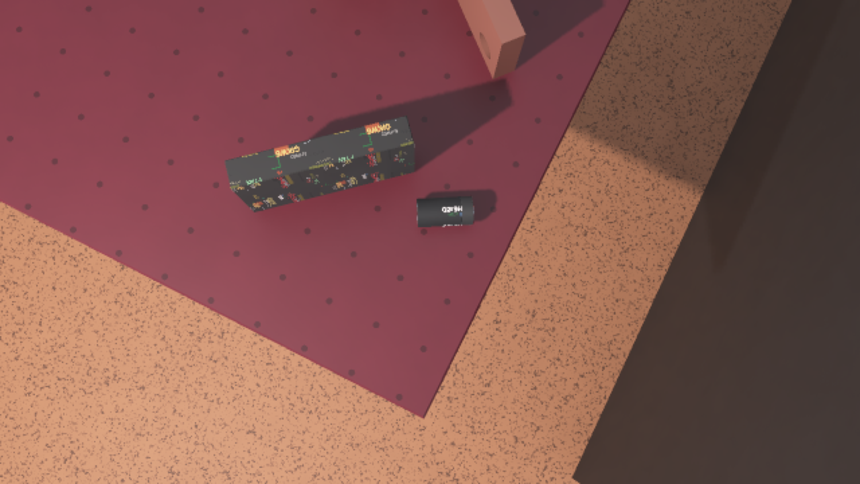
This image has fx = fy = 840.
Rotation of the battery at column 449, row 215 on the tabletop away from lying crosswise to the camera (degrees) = 3
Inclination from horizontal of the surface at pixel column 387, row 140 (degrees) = 1
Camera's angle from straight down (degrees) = 9
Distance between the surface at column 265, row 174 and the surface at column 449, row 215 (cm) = 16.9
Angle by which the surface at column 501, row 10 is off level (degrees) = 0
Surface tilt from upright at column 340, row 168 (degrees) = 1
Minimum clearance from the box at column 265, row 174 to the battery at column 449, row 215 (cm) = 2.7
